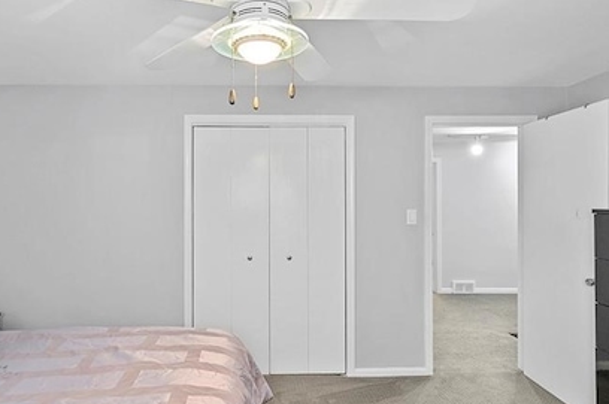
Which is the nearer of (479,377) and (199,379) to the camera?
(199,379)

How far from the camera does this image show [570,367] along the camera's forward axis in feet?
10.9

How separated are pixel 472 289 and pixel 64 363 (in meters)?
6.14

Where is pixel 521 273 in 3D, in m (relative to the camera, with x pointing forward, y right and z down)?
(3.97, 1.75, 0.58)

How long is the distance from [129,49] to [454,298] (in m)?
5.55

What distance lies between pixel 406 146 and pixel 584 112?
1.20 metres

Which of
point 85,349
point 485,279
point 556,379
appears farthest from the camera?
point 485,279

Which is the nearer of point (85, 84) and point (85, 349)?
point (85, 349)

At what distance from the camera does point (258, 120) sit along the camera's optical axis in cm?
370

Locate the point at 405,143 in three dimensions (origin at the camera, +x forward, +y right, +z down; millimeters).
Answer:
(3831, 796, -469)

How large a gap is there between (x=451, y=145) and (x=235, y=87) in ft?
14.8

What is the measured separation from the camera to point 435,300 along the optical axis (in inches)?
260

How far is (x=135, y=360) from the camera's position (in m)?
2.19

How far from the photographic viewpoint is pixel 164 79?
11.3 feet

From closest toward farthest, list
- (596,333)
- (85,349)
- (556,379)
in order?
(85,349), (596,333), (556,379)

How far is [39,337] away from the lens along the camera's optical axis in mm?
2499

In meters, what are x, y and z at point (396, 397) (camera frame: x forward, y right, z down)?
(3.38, 0.63, 1.37)

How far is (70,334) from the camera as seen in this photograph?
101 inches

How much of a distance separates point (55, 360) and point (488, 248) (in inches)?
250

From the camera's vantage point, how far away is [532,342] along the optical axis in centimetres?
379

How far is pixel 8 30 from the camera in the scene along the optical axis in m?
2.35

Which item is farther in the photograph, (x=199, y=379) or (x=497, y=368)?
(x=497, y=368)

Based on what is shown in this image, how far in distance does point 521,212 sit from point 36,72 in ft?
12.6
